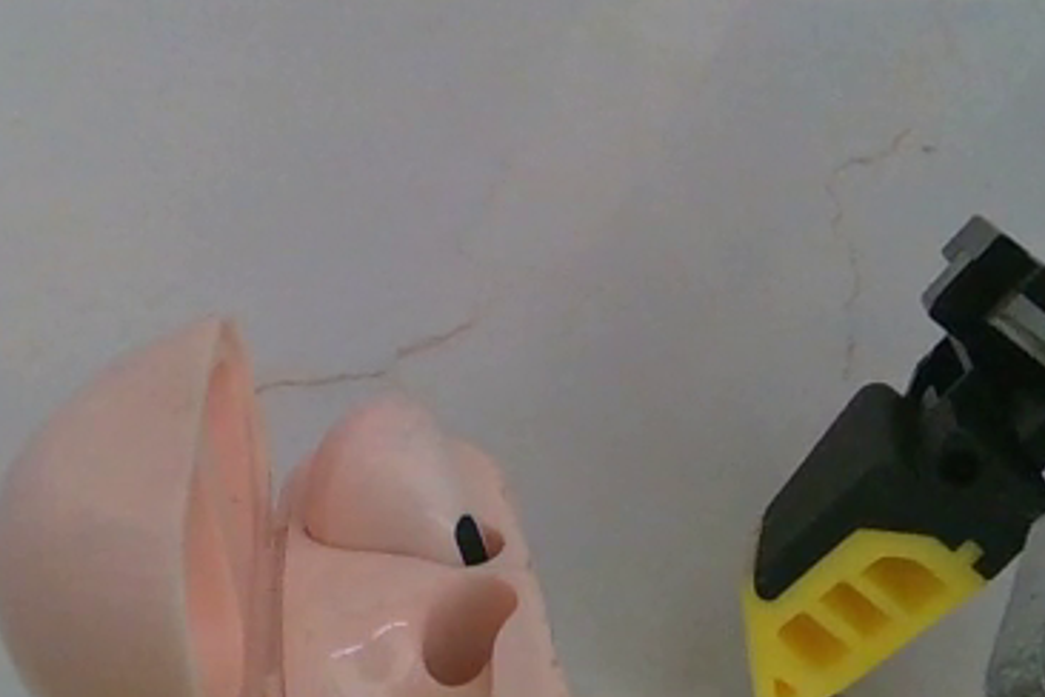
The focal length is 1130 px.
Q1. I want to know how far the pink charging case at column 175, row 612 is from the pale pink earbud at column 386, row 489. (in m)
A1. 0.03

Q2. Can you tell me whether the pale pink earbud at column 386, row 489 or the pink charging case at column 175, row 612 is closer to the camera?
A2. pink charging case

